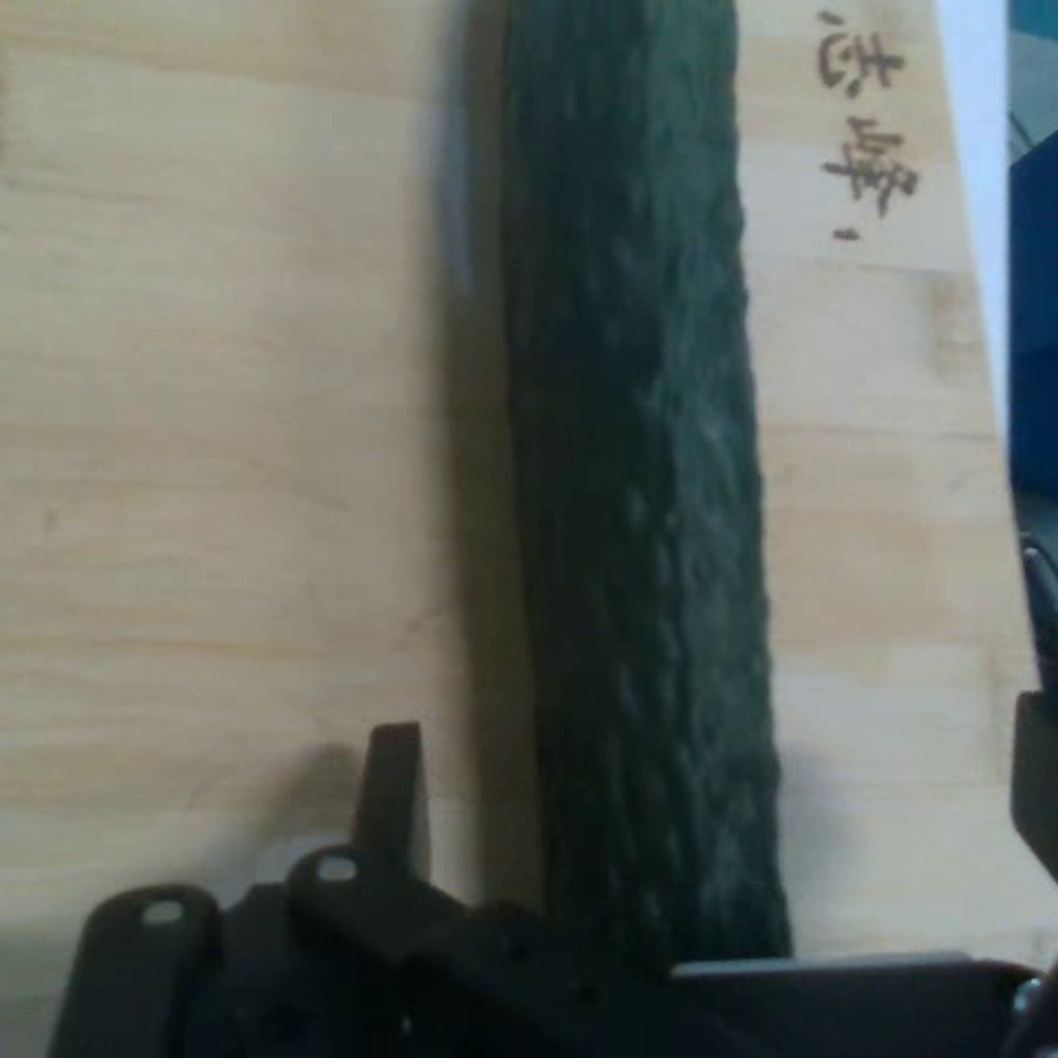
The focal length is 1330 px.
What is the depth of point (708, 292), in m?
0.198
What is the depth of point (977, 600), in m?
0.243
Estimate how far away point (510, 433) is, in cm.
22.3
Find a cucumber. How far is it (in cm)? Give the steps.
Pixel: (644, 444)
Opposite edges: (517, 490), (759, 476)
Span in the image = √((759 - 517)² + (490 - 476)²) = 242 px
Actual span ≈ 3.6 cm
Distance = focal length × actual span / span in the image = 1330 × 3.6 / 242 = 19.8 cm
